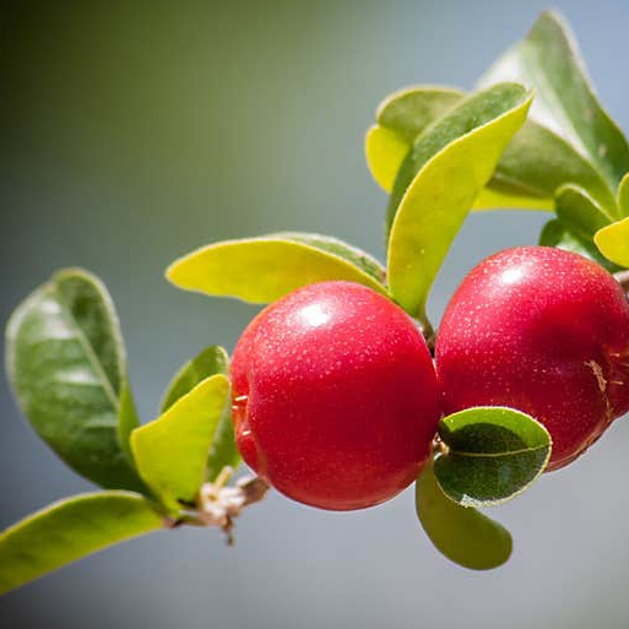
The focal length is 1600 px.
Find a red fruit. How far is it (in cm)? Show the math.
Pixel: (335, 397)
Edge pixels: (308, 287), (359, 508)
Span in the image = √((359 - 308)² + (508 - 287)²) = 227 px
Real span ≈ 2.0 cm
Depth = focal length × real span / span in the image = 1600 × 2.0 / 227 = 14.1 cm
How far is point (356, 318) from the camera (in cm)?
14.2
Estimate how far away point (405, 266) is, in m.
0.153
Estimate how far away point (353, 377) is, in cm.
14.0
